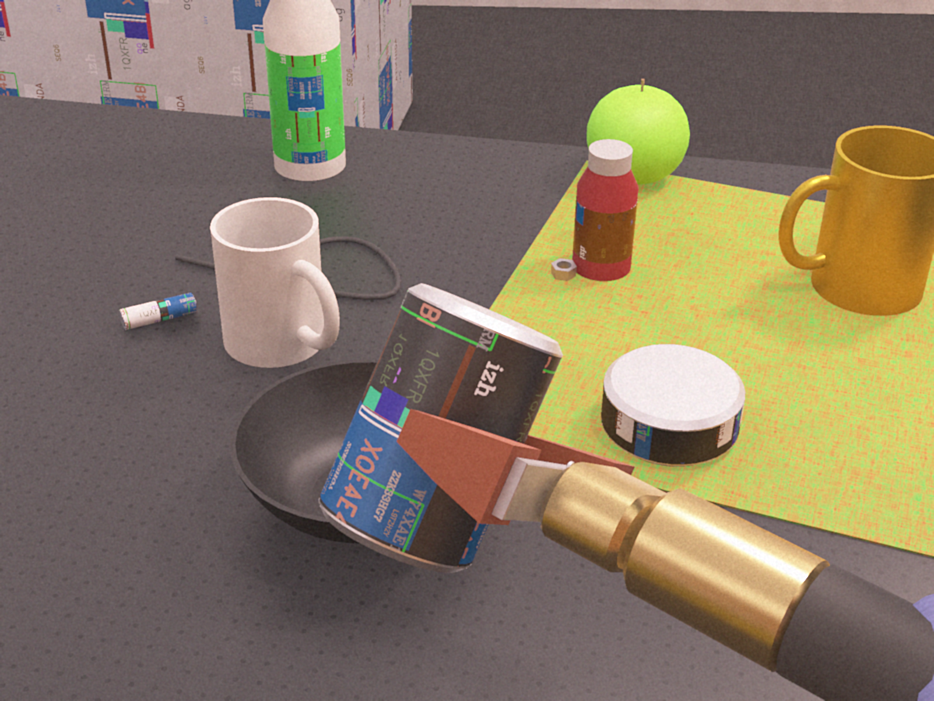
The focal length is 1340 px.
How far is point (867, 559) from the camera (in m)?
0.738
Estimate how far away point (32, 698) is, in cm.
65.3
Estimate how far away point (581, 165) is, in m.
1.116
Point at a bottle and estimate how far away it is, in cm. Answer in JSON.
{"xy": [605, 213], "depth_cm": 93.3}
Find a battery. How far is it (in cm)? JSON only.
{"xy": [158, 311], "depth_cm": 91.1}
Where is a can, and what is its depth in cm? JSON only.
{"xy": [672, 405], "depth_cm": 79.0}
